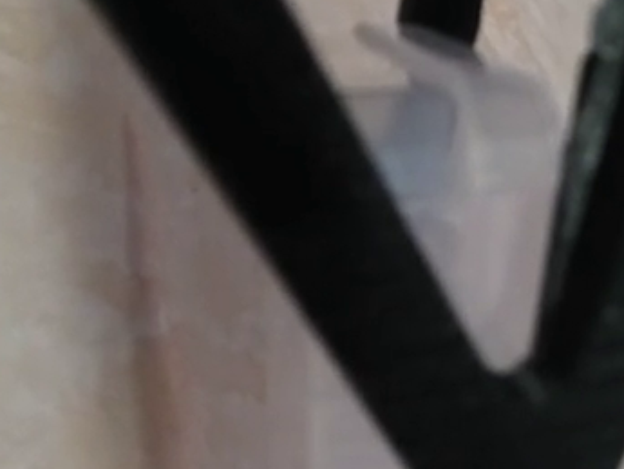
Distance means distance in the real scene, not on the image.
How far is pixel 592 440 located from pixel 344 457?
0.022 meters

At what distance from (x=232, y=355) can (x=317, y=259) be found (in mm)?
214

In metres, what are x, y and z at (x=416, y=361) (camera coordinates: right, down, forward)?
(0.008, 0.009, 0.068)

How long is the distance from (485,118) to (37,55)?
0.219 metres

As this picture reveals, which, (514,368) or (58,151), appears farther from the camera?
(58,151)

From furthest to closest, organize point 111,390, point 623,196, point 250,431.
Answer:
1. point 250,431
2. point 111,390
3. point 623,196

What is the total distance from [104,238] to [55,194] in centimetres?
1.8

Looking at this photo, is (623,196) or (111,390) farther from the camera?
(111,390)

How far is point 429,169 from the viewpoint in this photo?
7.2 centimetres

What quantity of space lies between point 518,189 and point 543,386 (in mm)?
16

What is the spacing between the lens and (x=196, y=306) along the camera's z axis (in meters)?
0.271

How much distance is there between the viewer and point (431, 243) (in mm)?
73

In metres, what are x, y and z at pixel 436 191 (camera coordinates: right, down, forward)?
(0.010, -0.003, 0.073)

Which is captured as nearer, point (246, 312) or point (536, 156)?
point (536, 156)

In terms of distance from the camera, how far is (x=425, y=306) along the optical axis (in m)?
0.066

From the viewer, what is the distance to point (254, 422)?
0.881 ft

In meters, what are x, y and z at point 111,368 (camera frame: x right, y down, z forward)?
(-0.054, 0.036, 0.244)

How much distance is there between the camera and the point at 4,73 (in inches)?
10.05

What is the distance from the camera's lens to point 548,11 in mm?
525

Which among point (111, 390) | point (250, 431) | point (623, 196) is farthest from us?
point (250, 431)

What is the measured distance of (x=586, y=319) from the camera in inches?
2.69

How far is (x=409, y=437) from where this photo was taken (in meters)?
0.070

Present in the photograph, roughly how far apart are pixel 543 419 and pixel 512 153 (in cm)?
2.1
